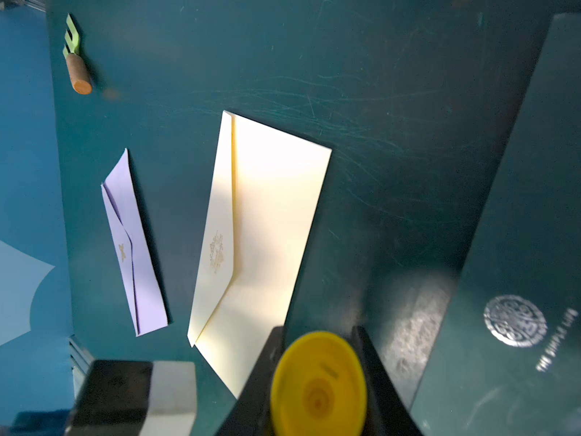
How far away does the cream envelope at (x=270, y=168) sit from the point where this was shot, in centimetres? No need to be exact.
18
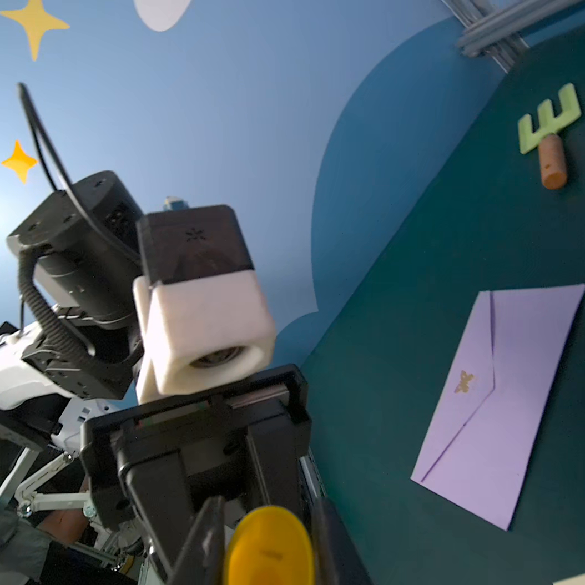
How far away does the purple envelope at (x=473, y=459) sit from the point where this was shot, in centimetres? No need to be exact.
35
